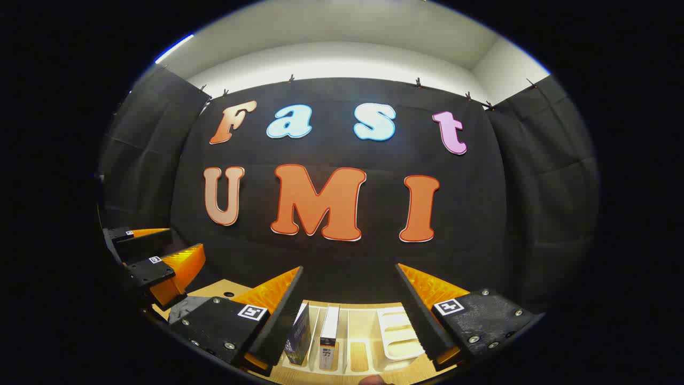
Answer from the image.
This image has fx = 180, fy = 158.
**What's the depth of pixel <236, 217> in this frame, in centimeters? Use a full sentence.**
Relative to the camera, pixel <236, 217> sits at a depth of 65 centimeters.

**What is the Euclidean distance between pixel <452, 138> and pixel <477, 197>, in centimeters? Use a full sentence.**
Between pixel <452, 138> and pixel <477, 197>, the distance is 32 centimeters.

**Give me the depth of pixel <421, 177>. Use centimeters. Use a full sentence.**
The distance between the lens and pixel <421, 177> is 61 centimeters.

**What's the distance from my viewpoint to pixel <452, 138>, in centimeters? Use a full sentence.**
Pixel <452, 138> sits 62 centimeters from the camera.

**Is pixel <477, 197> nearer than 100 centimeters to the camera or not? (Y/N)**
Y

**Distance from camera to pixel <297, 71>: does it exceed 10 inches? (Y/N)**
Y

